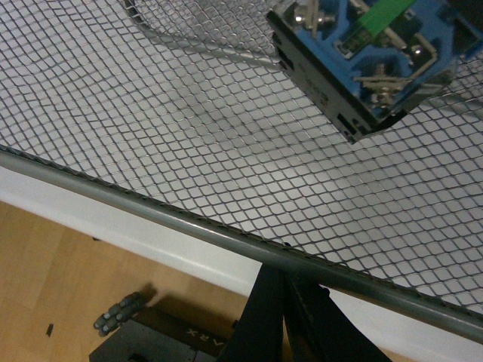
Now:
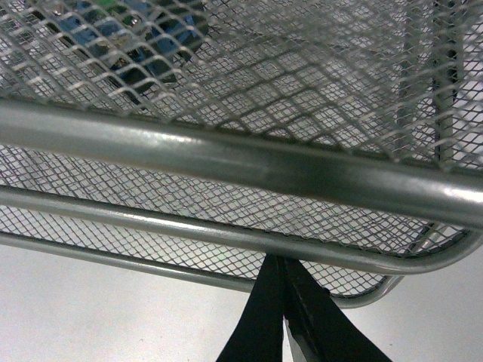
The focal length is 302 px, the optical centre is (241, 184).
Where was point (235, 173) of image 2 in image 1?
moved
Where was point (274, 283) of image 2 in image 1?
on the gripper
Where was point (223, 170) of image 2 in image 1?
moved
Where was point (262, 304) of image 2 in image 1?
on the gripper
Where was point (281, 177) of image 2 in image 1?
moved
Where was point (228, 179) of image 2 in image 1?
moved
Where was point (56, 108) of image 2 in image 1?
moved
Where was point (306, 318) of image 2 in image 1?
on the gripper
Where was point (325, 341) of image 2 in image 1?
on the gripper
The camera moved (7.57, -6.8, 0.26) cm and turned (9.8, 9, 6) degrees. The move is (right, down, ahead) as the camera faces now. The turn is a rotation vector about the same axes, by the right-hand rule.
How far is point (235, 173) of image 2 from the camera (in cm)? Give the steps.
Match in image 1: it moved, so can't triangulate
Estimated depth ≈ 7.5 cm
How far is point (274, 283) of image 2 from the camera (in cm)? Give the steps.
Match in image 1: it moves with the camera, so can't triangulate
Estimated depth ≈ 7.7 cm
